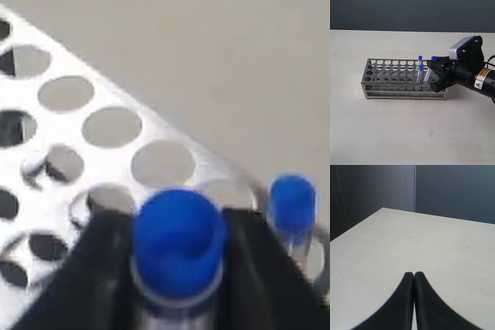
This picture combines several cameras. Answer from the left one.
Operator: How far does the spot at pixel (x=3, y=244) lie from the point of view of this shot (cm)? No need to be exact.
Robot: 24
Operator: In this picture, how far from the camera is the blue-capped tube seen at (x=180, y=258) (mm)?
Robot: 107
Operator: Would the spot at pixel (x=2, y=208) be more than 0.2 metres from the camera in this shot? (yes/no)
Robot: yes
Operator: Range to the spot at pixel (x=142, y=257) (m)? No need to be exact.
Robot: 0.11
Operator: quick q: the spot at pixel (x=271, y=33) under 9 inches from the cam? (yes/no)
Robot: no
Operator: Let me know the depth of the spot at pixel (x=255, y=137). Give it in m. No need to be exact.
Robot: 0.40
